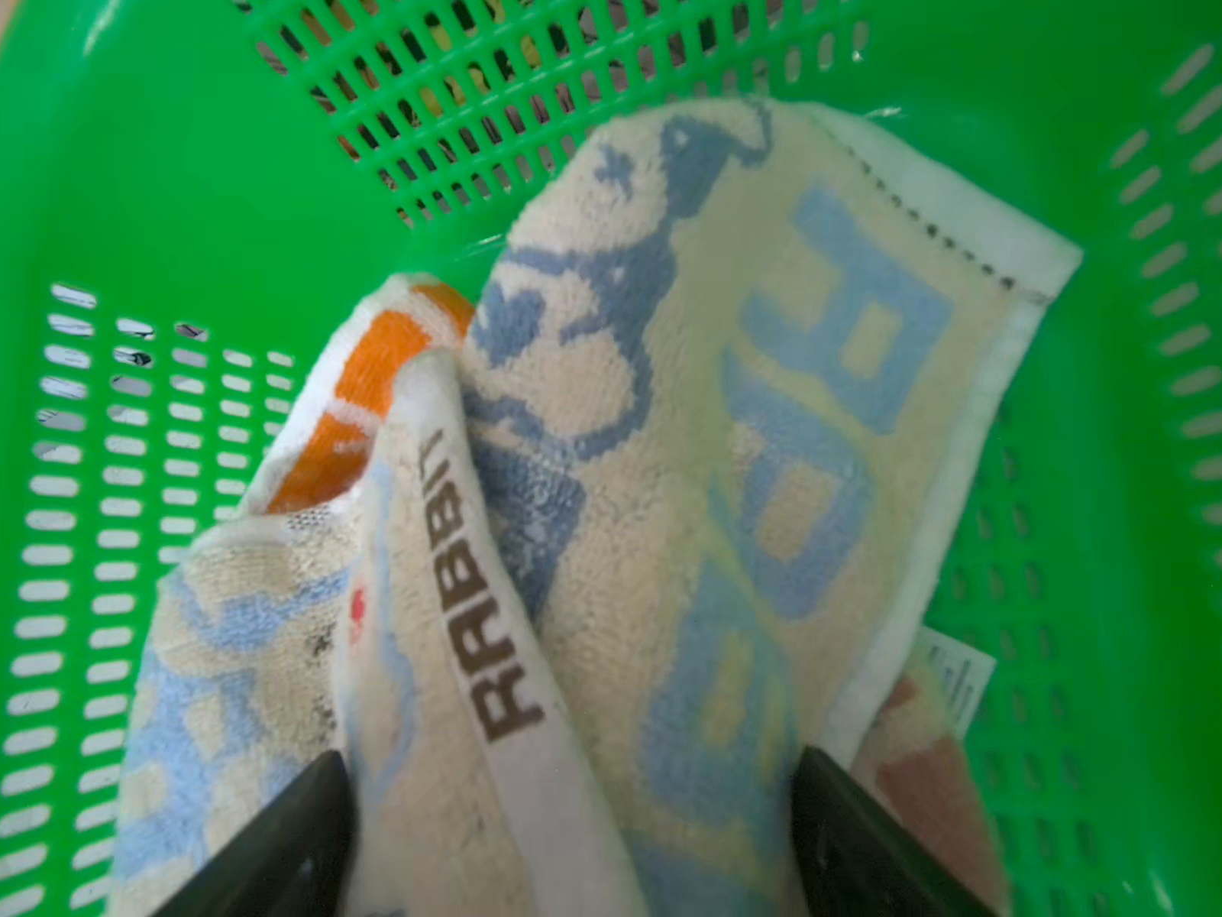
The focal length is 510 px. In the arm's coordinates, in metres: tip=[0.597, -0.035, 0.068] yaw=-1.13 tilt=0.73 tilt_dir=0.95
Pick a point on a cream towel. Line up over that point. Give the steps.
Cream towel: pixel (643, 475)
Going straight down, the gripper lands at: (564, 780)
Gap right in the picture ~ 0.021 m
Gap up in the picture ~ 0.049 m
Picture right, in the arm's axes = (cos(yaw), sin(yaw)) = (cos(-1.13), sin(-1.13)) = (0.427, -0.904)
Picture up, in the arm's axes = (-sin(yaw), cos(yaw)) = (0.904, 0.427)
Move = gap right * picture right + gap up * picture up = 0.021 * (0.427, -0.904) + 0.049 * (0.904, 0.427) = (0.053, 0.002) m
New position = tip + move = (0.597, -0.035) + (0.053, 0.002) = (0.650, -0.033) m
Distance to move = sqrt(0.053**2 + 0.002**2) = 0.053 m
Lined up before the move (within 0.02 m)? 0.053 >= 0.02, so no
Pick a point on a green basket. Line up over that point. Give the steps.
Green basket: pixel (89, 200)
Going straight down, the gripper lands at: (564, 780)
Gap right in the picture ~ -0.106 m
Gap up in the picture ~ 0.117 m
Picture right, in the arm's axes = (cos(yaw), sin(yaw)) = (cos(-1.13), sin(-1.13)) = (0.427, -0.904)
Picture up, in the arm's axes = (-sin(yaw), cos(yaw)) = (0.904, 0.427)
Move = gap right * picture right + gap up * picture up = -0.106 * (0.427, -0.904) + 0.117 * (0.904, 0.427) = (0.061, 0.146) m
New position = tip + move = (0.597, -0.035) + (0.061, 0.146) = (0.658, 0.111) m
Distance to move = sqrt(0.061**2 + 0.146**2) = 0.158 m
Lined up before the move (within 0.02 m)? 0.158 >= 0.02, so no
